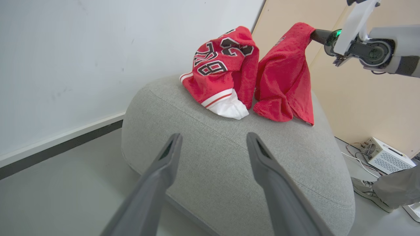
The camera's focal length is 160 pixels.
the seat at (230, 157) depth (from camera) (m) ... 0.299
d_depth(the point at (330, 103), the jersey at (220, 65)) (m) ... 0.982
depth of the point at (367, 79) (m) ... 1.138
